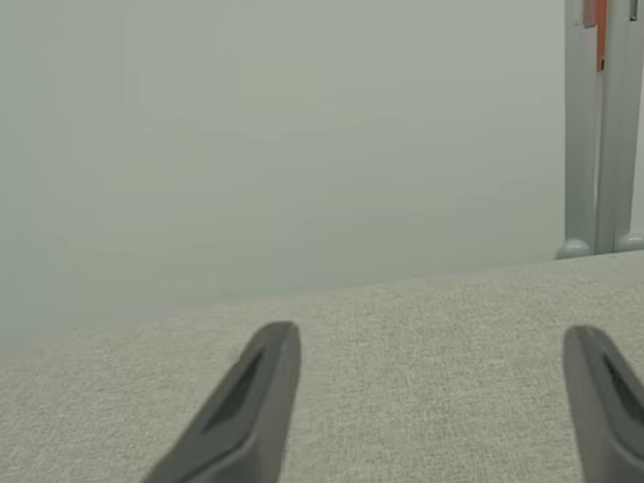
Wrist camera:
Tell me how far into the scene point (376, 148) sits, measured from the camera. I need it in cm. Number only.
69.2
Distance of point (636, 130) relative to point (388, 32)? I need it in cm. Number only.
27.5
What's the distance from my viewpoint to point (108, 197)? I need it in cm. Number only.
73.4
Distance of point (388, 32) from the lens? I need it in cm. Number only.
64.7
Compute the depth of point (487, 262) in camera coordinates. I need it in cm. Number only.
73.9
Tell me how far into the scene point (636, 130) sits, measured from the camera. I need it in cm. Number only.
66.5
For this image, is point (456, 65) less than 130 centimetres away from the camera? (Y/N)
Y
